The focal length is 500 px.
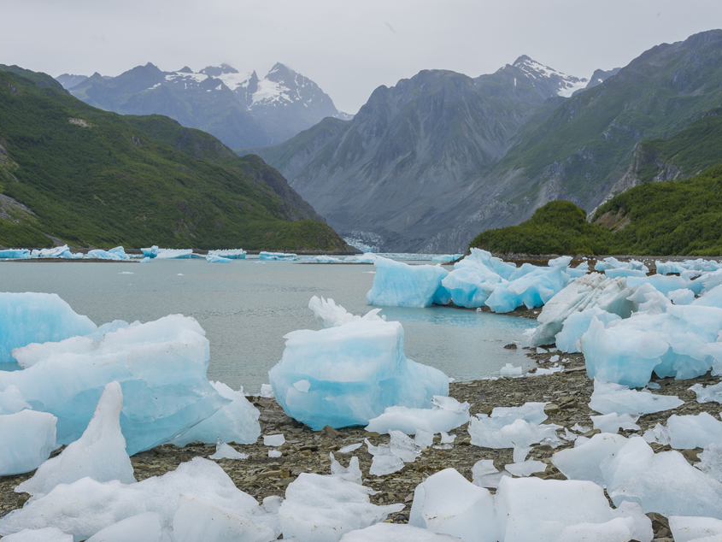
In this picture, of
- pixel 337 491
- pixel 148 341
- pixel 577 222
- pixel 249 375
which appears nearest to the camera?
pixel 337 491

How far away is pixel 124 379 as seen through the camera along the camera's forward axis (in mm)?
4133

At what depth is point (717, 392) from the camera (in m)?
5.02

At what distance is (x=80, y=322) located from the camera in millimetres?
10110

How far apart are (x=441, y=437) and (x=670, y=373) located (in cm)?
361

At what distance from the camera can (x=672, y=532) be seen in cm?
225

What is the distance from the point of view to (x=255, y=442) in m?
4.57

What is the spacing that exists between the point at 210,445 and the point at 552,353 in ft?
26.9

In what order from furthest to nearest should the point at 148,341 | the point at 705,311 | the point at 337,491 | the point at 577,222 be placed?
the point at 577,222, the point at 705,311, the point at 148,341, the point at 337,491

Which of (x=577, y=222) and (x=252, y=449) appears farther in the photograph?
(x=577, y=222)

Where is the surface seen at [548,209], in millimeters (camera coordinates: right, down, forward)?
(21790, -7171, 57069)

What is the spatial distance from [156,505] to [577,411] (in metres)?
4.14

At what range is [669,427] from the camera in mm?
3717

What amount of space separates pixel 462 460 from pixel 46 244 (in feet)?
284

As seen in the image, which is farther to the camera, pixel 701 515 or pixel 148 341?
pixel 148 341

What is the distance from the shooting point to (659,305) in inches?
330

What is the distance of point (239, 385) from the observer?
324 inches

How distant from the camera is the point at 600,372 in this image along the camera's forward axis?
19.9 ft

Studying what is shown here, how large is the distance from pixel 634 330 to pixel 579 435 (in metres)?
3.12

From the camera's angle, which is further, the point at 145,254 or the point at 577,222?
the point at 145,254

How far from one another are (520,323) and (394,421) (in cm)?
1282

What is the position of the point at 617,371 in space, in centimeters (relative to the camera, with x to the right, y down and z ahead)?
(310, 122, 595)

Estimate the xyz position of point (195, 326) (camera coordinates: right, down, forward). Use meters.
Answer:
(-1.75, 0.58, 5.29)
